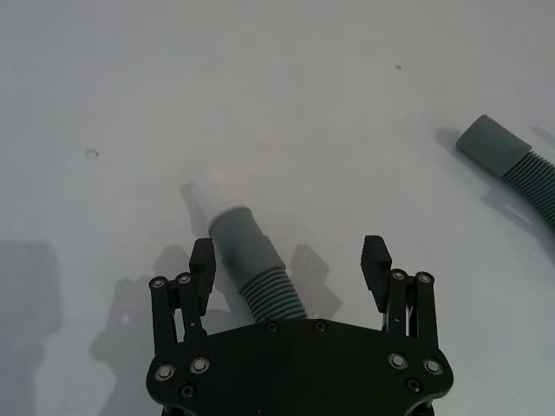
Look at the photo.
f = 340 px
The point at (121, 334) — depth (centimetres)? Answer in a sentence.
In camera coordinates, the point at (121, 334) has a depth of 14 cm.

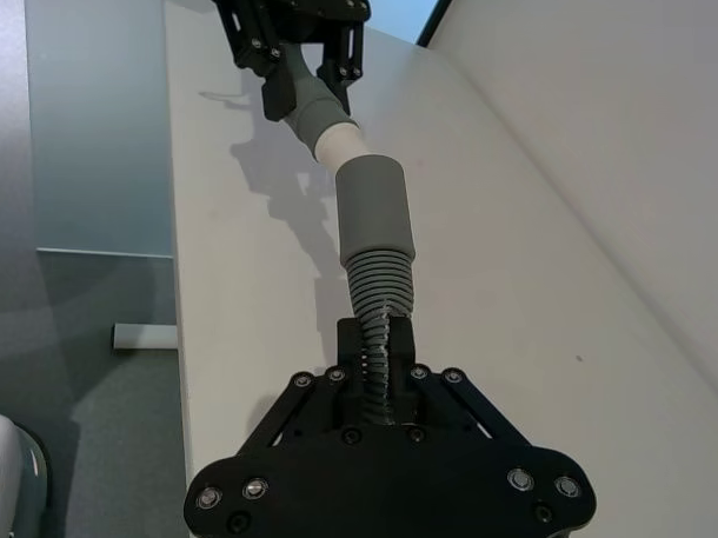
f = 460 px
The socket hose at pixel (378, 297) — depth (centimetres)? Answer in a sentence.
In camera coordinates, the socket hose at pixel (378, 297) has a depth of 17 cm.

